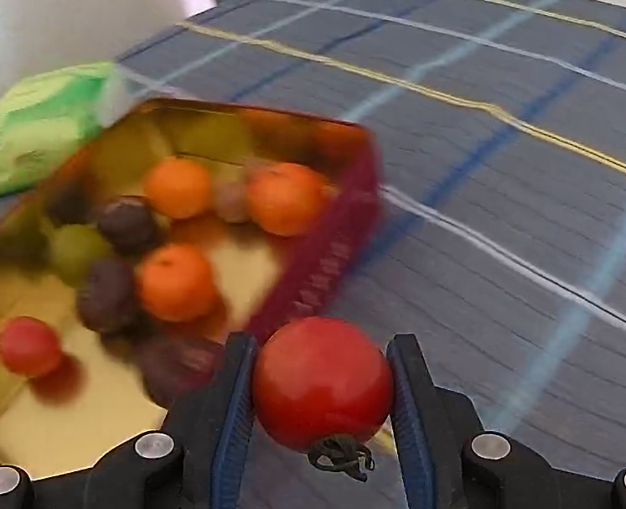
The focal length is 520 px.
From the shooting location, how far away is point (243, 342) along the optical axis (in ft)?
0.37

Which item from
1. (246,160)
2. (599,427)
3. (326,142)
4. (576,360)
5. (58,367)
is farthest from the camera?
(246,160)

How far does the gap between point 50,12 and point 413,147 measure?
93.8 cm

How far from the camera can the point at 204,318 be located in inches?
9.99

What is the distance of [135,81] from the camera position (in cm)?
47.4

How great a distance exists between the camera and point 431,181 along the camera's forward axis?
0.30 metres

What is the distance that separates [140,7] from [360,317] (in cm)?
107.0

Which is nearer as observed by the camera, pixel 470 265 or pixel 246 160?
pixel 470 265

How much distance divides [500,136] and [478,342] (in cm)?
16.1

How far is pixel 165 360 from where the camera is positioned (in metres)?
0.20

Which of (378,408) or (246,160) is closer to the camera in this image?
(378,408)

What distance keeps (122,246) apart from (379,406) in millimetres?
233

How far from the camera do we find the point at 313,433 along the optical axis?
0.10 metres

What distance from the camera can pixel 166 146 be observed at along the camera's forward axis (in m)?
0.35

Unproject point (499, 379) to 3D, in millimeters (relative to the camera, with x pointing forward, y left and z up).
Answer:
(203, -78, -54)

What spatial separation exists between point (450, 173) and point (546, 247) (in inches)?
3.12

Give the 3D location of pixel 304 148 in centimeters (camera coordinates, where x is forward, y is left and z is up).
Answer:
(29.0, 0.5, 6.1)

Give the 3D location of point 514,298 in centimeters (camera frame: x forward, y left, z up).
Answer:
(23.0, -9.5, -2.2)

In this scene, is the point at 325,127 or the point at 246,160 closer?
the point at 325,127

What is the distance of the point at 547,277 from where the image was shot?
235 millimetres

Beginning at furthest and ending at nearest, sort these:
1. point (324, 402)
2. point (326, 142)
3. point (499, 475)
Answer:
point (326, 142) → point (324, 402) → point (499, 475)

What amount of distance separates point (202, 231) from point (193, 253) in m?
0.05

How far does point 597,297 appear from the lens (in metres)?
0.22
